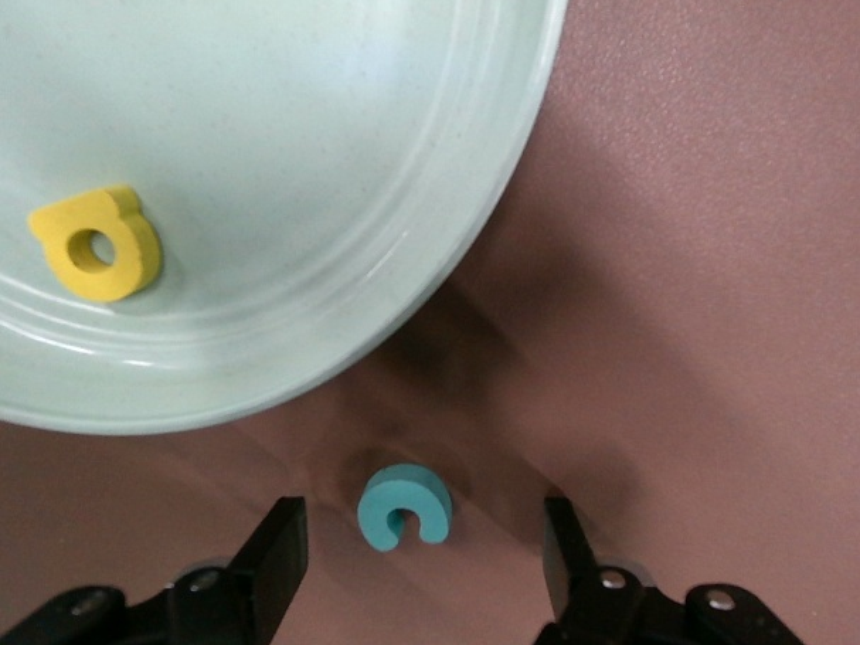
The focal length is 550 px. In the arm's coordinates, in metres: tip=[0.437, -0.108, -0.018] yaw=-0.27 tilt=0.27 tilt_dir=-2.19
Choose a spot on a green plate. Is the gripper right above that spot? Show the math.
Green plate: at (468, 194)
Where the gripper would land: (423, 520)
Offset right in the image: about 0.016 m
Offset up in the image: about 0.100 m
Image right, in the arm's axes = (cos(yaw), sin(yaw)) = (cos(-0.27), sin(-0.27)) = (0.964, -0.267)
Image up, in the arm's axes = (-sin(yaw), cos(yaw)) = (0.267, 0.964)
Move = offset right * image right + offset up * image up = 0.016 * (0.964, -0.267) + 0.100 * (0.267, 0.964) = (0.042, 0.092) m
Goal = tip + move = (0.437, -0.108) + (0.042, 0.092) = (0.479, -0.016) m
Distance to move = sqrt(0.042^2 + 0.092^2) = 0.101 m
Lined up (within 0.02 m)? 0.101 >= 0.02, so no
